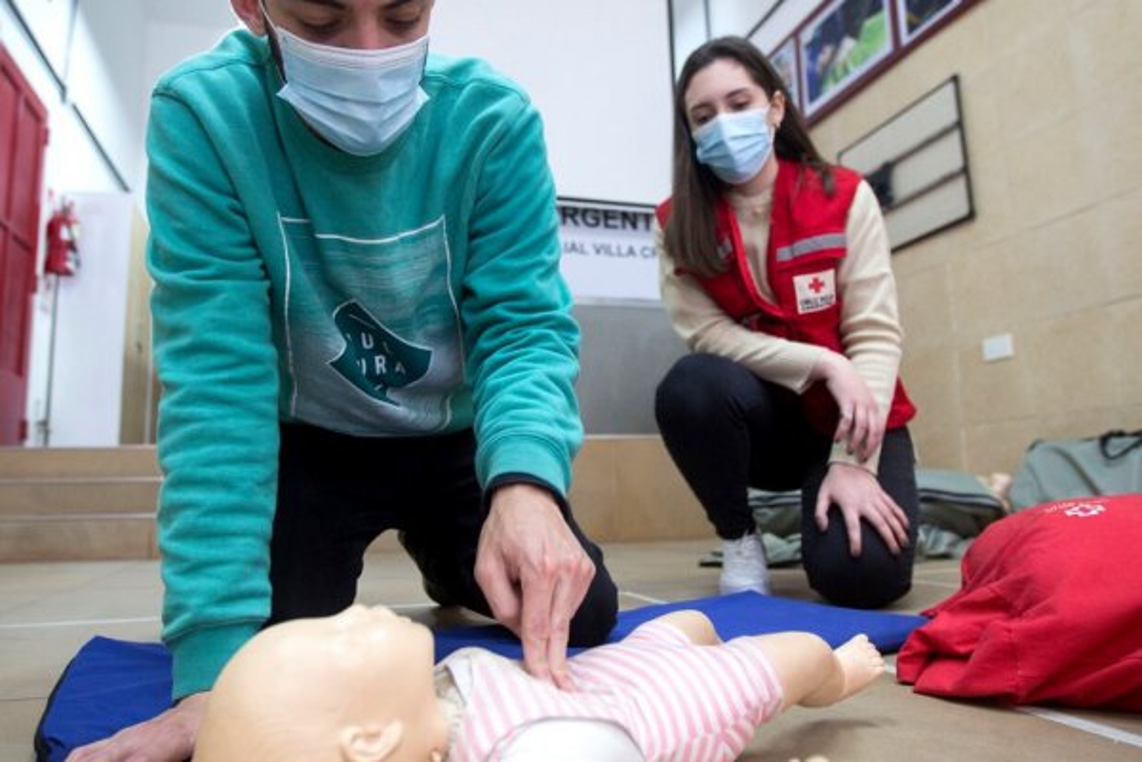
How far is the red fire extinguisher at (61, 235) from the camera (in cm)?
444.1
